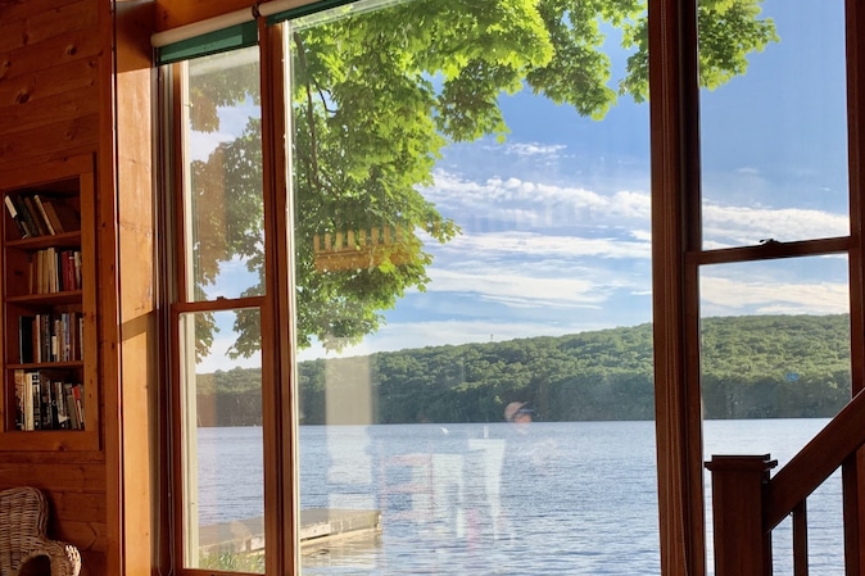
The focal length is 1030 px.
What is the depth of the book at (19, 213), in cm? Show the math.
Edges: (11, 193), (28, 238)
Actual size ≈ 23.0 cm
Apparent size = sqrt((28 - 11)^2 + (238 - 193)^2) = 48 px
Depth = focal length * actual size / apparent size = 1030 * 23.0 / 48 = 493.5 cm
